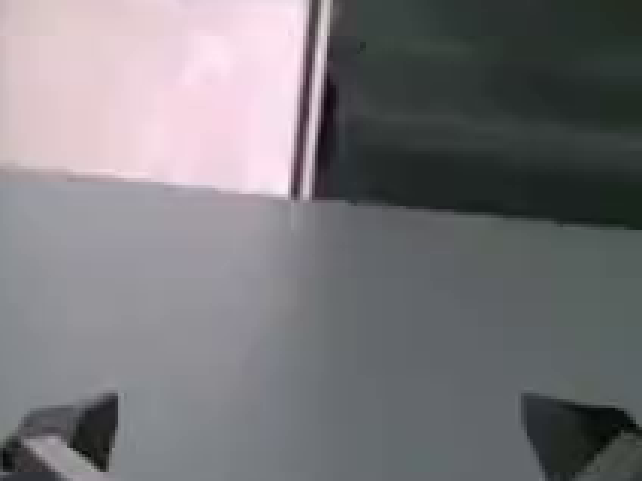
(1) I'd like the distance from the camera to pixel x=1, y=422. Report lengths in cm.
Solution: approximately 35.4 cm
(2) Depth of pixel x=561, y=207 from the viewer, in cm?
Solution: approximately 158.0 cm
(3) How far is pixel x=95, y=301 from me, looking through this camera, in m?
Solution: approximately 0.460 m
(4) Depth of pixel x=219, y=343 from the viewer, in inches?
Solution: approximately 17.1 in
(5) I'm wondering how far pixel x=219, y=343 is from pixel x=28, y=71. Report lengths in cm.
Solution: approximately 144.9 cm
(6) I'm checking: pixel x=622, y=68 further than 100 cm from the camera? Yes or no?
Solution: yes
